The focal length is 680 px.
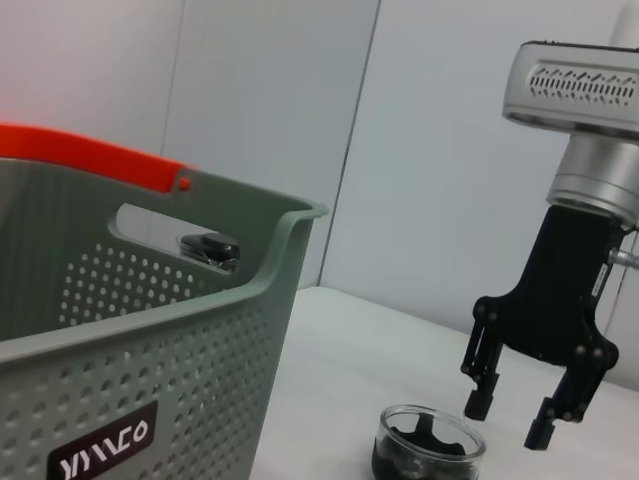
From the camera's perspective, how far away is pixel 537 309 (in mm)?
425

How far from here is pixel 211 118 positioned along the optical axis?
0.687m

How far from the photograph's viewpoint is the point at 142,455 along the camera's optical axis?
0.959 ft

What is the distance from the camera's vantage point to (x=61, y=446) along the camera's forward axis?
0.809 feet

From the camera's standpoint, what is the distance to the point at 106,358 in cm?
25.4

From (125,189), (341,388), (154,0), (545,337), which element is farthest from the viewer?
(341,388)

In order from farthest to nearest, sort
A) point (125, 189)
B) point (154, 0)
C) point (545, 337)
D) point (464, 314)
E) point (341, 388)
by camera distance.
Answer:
1. point (464, 314)
2. point (341, 388)
3. point (154, 0)
4. point (125, 189)
5. point (545, 337)

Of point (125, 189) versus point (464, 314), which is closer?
point (125, 189)

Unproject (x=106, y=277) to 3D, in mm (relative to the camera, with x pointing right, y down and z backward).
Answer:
(-155, 27, -498)

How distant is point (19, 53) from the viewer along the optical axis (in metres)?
0.487

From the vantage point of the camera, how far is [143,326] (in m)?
0.258

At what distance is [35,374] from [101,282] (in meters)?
0.281

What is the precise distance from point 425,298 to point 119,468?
0.717 m

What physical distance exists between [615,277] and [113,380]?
29.78 inches

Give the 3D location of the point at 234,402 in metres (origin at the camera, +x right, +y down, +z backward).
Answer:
(-0.045, 0.087, -0.362)

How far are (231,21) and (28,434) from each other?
1.716 ft

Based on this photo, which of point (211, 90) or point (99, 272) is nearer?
point (99, 272)

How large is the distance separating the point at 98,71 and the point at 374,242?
0.514m

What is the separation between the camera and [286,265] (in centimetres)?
36.9

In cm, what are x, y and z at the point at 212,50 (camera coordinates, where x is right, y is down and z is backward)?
(-10.2, -18.2, -66.0)

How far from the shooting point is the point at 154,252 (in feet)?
1.592

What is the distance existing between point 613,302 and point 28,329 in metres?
0.692

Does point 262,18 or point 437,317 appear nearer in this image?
point 262,18
